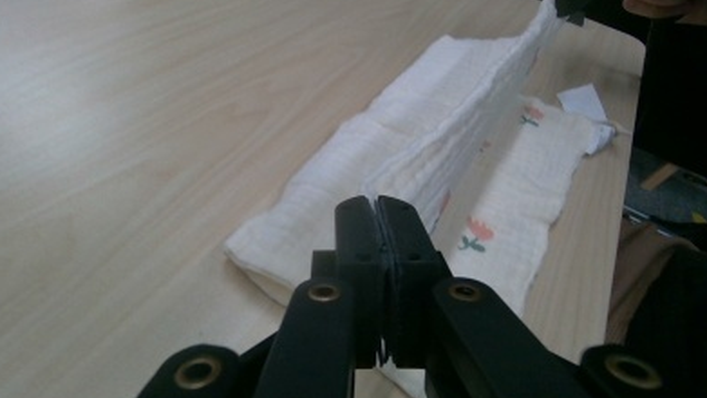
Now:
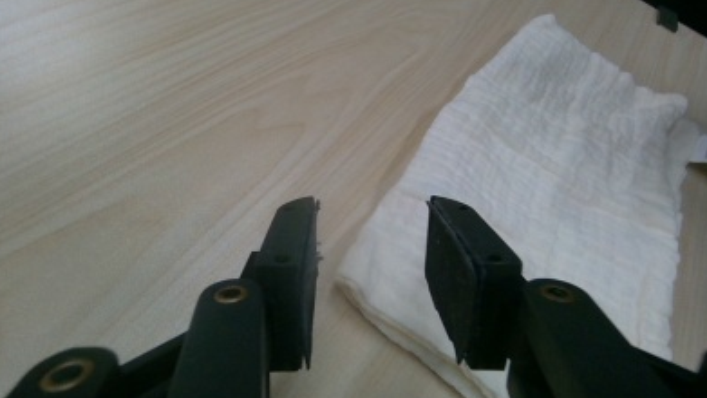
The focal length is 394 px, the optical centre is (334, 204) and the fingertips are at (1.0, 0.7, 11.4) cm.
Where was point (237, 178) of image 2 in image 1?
[220, 146]
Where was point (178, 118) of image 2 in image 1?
[177, 113]
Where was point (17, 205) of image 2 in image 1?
[75, 168]
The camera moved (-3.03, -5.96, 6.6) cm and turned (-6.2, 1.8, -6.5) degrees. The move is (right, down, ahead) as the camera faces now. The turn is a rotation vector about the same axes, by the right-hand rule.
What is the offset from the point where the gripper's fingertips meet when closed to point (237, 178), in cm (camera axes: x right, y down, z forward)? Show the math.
Match in image 1: (220, 146)
Lens distortion: small
With the camera's turn undone = (220, 146) rotated by (6.2, -1.8, 6.5) degrees = (214, 87)
Shift in y = 87 − 178 = -91 px
Pixels from centre = 87 − 204 = -117 px
Depth = (focal length × move down − pixels from centre × move ahead) ÷ shift = (394 × (-5.96) − (-117) × 6.6) ÷ (-91) = (-2348.24 − (-772.2)) ÷ (-91) = -1576.04 ÷ (-91) = 17.3 cm
Right of the camera = (x − centre x) × depth ÷ focal length = (237 − 334) × 17.3 ÷ 394 = -4.3 cm
Down from the camera = (y − centre y) × depth ÷ focal length = (178 − 204) × 17.3 ÷ 394 = -1.1 cm
Offset = (right, down, depth) − fingertips = (-4.3, -1.1, 17.3) − (1.0, 0.7, 11.4) = (-5.3, -1.8, 5.9) cm
Is that point where the fingertips would close? no
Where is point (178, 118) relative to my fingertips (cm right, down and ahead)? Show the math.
Match in image 1: (177, 113)
Lens distortion: small
With the camera's turn undone = (177, 113) rotated by (6.2, -1.8, 6.5) degrees = (171, 46)
Shift in y = 46 − 118 = -72 px
Pixels from centre = 46 − 204 = -158 px
Depth = (focal length × move down − pixels from centre × move ahead) ÷ shift = (394 × (-5.96) − (-158) × 6.6) ÷ (-72) = (-2348.24 − (-1042.8)) ÷ (-72) = -1305.44 ÷ (-72) = 18.1 cm
Right of the camera = (x − centre x) × depth ÷ focal length = (178 − 334) × 18.1 ÷ 394 = -7.2 cm
Down from the camera = (y − centre y) × depth ÷ focal length = (118 − 204) × 18.1 ÷ 394 = -4.0 cm
Offset = (right, down, depth) − fingertips = (-7.2, -4.0, 18.1) − (1.0, 0.7, 11.4) = (-8.2, -4.7, 6.7) cm
Is that point where the fingertips would close? no
